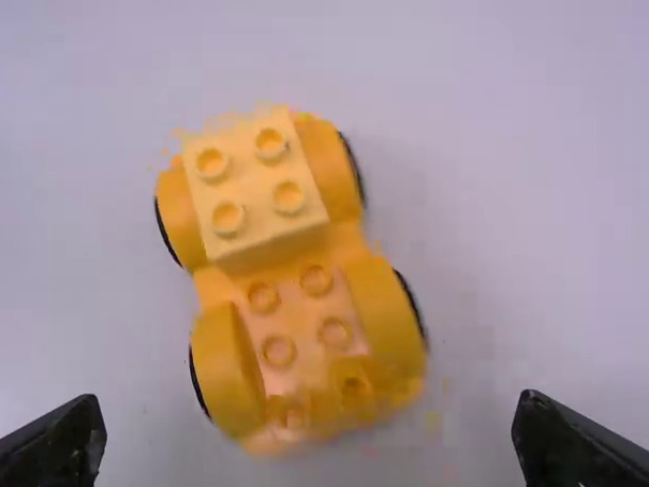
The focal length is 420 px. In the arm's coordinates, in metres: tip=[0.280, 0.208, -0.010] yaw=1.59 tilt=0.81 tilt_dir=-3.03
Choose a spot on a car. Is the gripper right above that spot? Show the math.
Car: at (300, 348)
Going straight down, the gripper lands at: (314, 416)
Gap right in the image ≈ -0.004 m
Gap up in the image ≈ 0.017 m
Image right, in the arm's axes = (cos(yaw), sin(yaw)) = (cos(1.59), sin(1.59)) = (-0.019, 1.000)
Image up, in the arm's axes = (-sin(yaw), cos(yaw)) = (-1.000, -0.019)
Move = gap right · image right + gap up · image up = -0.004 · (-0.019, 1.000) + 0.017 · (-1.000, -0.019) = (-0.017, -0.004) m
Target = tip + move = (0.280, 0.208) + (-0.017, -0.004) = (0.263, 0.204) m
Distance to move = √((-0.017)² + (-0.004)²) = 0.017 m
Lined up (within 0.02 m)? 0.017 < 0.02, so yes
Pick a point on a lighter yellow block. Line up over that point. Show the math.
Lighter yellow block: at (250, 186)
Going straight down, the gripper lands at: (314, 416)
Gap right in the image ≈ -0.013 m
Gap up in the image ≈ 0.055 m
Image right, in the arm's axes = (cos(yaw), sin(yaw)) = (cos(1.59), sin(1.59)) = (-0.019, 1.000)
Image up, in the arm's axes = (-sin(yaw), cos(yaw)) = (-1.000, -0.019)
Move = gap right · image right + gap up · image up = -0.013 · (-0.019, 1.000) + 0.055 · (-1.000, -0.019) = (-0.055, -0.014) m
Target = tip + move = (0.280, 0.208) + (-0.055, -0.014) = (0.225, 0.194) m
Distance to move = √((-0.055)² + (-0.014)²) = 0.057 m
Lined up already (within 0.02 m)? 0.057 ≥ 0.02, so no
